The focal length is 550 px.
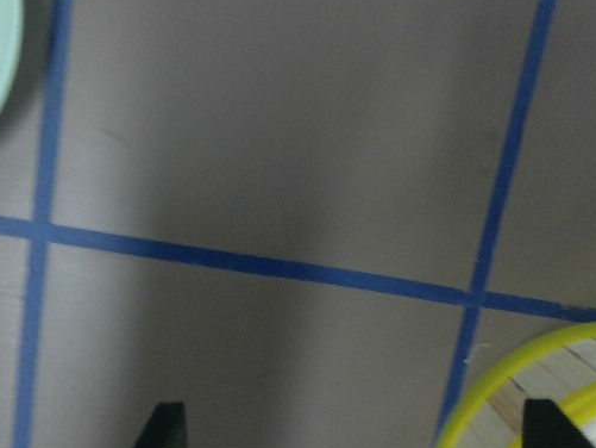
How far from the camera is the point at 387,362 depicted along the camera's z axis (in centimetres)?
32.6

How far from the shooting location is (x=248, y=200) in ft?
0.981

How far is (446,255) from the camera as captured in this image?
1.036 feet

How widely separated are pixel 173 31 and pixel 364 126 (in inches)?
4.34

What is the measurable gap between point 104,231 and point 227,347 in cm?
9.4

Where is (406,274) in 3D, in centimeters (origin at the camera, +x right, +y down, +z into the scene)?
(6.2, 2.9, 31.6)

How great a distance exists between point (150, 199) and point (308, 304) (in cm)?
10.5

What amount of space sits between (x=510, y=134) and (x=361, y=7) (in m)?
0.108

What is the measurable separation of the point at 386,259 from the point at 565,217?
0.356 ft

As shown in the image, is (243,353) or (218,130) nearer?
(218,130)

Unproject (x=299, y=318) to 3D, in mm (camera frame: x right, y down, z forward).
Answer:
(1, 54, 316)

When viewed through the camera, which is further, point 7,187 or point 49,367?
point 49,367

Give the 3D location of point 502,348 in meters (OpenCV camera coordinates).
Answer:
(0.123, 0.075, 0.330)

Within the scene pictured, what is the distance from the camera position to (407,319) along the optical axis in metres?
0.322

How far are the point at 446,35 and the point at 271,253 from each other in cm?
15.1

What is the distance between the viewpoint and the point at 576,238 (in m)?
0.321

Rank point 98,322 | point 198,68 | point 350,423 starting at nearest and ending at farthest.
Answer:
point 198,68, point 98,322, point 350,423

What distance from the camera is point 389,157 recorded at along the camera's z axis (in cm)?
30.1

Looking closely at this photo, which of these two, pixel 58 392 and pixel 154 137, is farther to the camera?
pixel 58 392

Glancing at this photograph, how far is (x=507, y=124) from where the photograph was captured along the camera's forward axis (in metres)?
0.303

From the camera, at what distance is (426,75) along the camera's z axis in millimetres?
293

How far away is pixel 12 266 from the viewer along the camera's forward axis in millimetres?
295

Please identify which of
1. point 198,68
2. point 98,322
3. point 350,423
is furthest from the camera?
point 350,423
